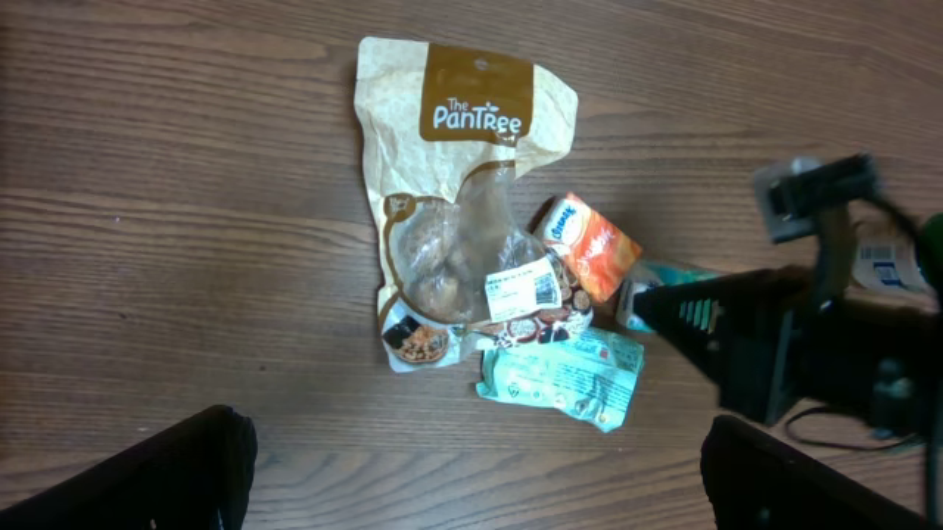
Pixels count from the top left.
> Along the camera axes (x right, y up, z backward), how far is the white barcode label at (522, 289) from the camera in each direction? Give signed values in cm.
[3.2, -1.5, -30.9]
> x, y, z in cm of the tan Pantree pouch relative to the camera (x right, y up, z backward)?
[-0.4, 9.2, -28.6]
